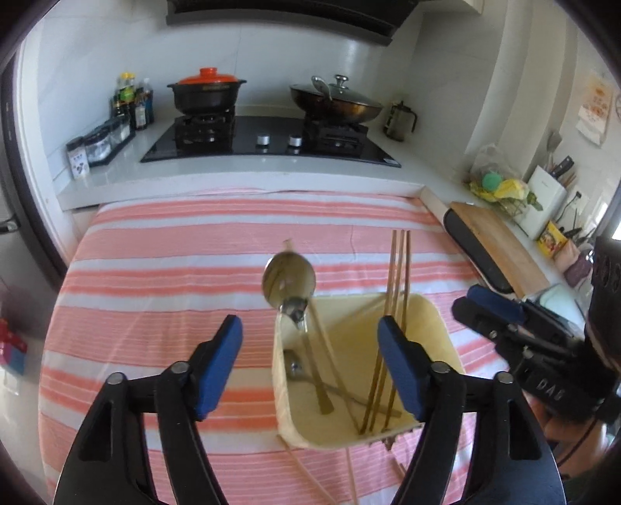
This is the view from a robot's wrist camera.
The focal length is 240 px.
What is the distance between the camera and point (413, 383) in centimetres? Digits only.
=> 7.3
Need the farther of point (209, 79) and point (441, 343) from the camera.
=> point (209, 79)
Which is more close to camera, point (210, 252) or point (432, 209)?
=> point (210, 252)
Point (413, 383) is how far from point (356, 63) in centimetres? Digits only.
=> 114.4
